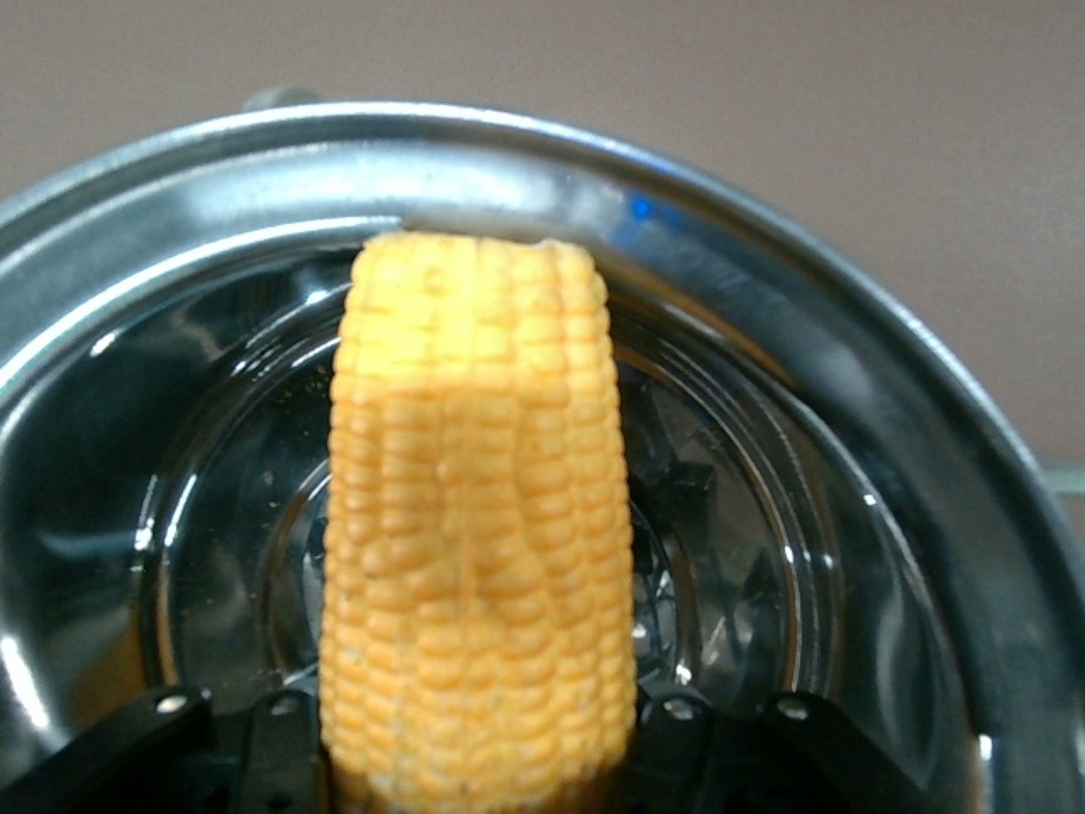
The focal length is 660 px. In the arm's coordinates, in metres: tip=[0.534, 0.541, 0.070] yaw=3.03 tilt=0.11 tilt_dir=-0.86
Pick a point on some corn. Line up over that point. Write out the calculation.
Corn: at (477, 528)
Going straight down, the gripper lands at: (531, 564)
Offset right in the picture ≈ 0.006 m (as if seen from straight overhead; perspective puts the point's pixel left of the landing spot)
Offset up in the picture ≈ 0.045 m
Picture right, in the arm's axes = (cos(yaw), sin(yaw)) = (cos(3.03), sin(3.03)) = (-0.994, 0.111)
Picture up, in the arm's axes = (-sin(yaw), cos(yaw)) = (-0.111, -0.994)
Move = offset right × picture right + offset up × picture up = 0.006 × (-0.994, 0.111) + 0.045 × (-0.111, -0.994) = (-0.011, -0.044) m
New position = tip + move = (0.534, 0.541) + (-0.011, -0.044) = (0.523, 0.497) m
Length of the move = √((-0.011)² + (-0.044)²) = 0.045 m
Lined up to begin with (within 0.02 m)? 0.045 ≥ 0.02, so no
